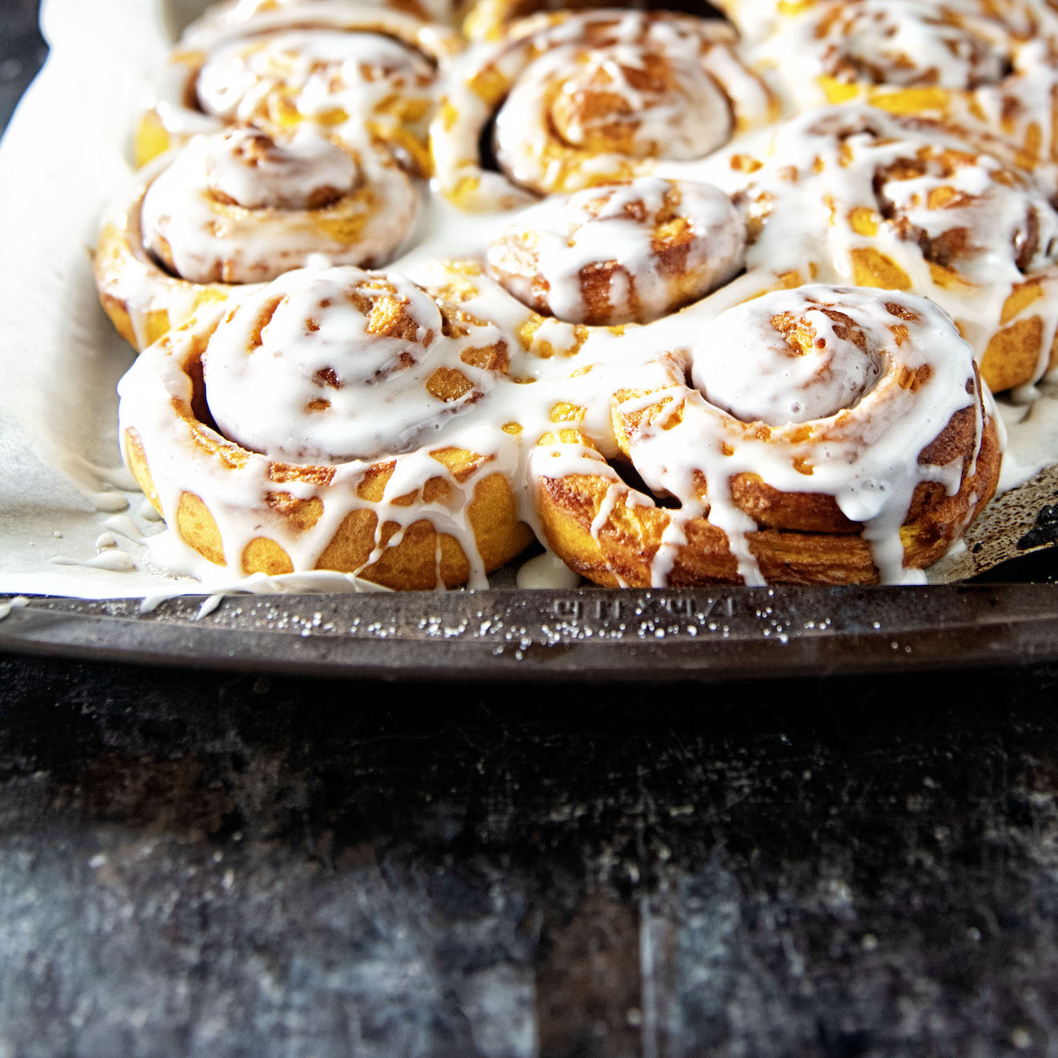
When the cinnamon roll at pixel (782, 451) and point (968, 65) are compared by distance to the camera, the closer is the cinnamon roll at pixel (782, 451).
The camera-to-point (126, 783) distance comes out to 47.9 centimetres.
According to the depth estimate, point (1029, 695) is 49.3 centimetres from the camera.
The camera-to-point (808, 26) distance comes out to 66.1 centimetres.
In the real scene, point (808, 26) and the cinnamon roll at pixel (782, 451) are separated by 19.8 centimetres, point to point.
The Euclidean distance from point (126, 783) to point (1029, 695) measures 18.4 centimetres.
